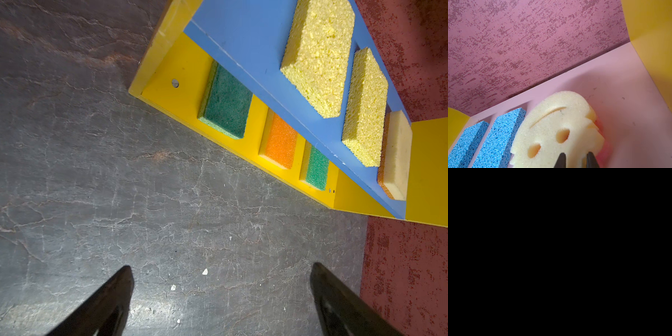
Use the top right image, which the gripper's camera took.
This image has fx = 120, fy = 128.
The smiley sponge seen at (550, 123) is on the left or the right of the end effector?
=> I'd say left.
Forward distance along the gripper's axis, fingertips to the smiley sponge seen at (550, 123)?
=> I'd say 4.2 cm.
